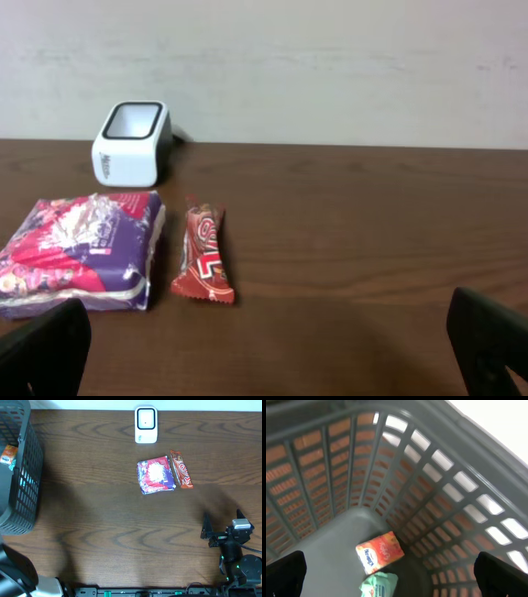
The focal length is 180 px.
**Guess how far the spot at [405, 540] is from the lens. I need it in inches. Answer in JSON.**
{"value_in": 13.3}

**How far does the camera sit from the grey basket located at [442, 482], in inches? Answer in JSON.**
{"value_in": 8.3}

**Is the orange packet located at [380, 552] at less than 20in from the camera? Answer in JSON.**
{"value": true}

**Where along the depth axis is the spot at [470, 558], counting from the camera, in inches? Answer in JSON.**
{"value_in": 9.5}

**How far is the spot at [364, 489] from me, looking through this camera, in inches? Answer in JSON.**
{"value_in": 12.3}

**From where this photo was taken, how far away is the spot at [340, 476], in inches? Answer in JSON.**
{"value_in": 9.7}

